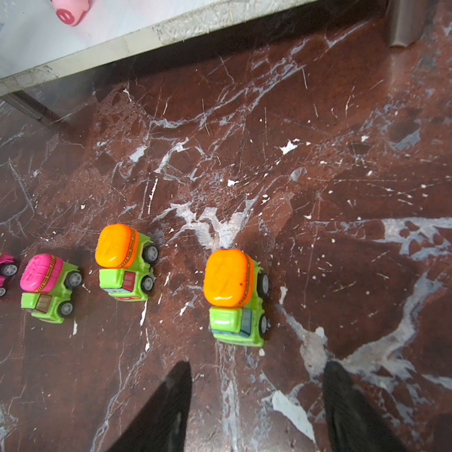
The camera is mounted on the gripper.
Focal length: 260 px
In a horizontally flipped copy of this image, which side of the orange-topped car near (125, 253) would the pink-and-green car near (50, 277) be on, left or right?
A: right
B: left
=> A
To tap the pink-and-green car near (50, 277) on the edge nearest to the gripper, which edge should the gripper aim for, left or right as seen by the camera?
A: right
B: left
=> A
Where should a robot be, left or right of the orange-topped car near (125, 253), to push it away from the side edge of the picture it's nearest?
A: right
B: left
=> B
